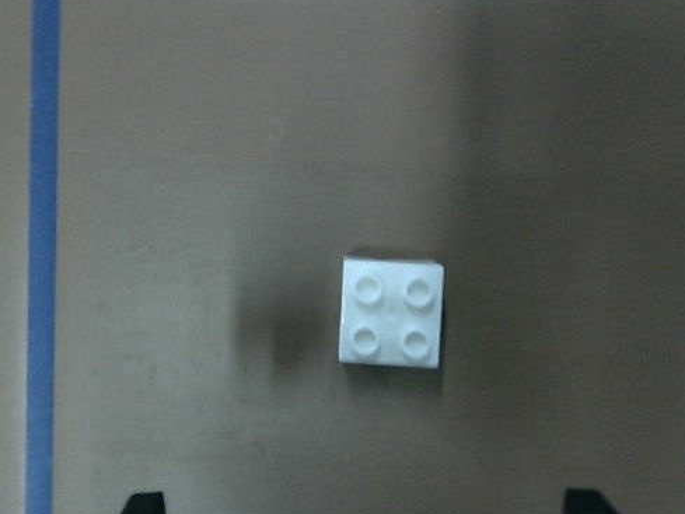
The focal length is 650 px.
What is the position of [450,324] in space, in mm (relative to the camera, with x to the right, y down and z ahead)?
(37, 23, 222)

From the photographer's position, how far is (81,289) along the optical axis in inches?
8.79

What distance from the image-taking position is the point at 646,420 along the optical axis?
0.223 meters

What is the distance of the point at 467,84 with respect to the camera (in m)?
0.219

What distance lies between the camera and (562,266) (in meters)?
0.221

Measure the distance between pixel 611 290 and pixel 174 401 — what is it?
0.505ft

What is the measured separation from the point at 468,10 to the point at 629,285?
0.106 metres

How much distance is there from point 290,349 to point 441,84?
4.06 inches

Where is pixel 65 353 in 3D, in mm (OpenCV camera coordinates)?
(-97, 34, 224)

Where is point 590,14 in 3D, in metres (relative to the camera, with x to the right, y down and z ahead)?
(0.081, -0.079, 0.217)

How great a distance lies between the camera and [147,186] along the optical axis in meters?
0.221

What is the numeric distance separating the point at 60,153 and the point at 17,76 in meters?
0.030

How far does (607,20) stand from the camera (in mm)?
217

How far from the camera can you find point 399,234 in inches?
8.71

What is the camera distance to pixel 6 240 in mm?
222

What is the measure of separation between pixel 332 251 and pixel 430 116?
5.6cm

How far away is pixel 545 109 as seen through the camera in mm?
219

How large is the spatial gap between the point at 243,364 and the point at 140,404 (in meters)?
0.039
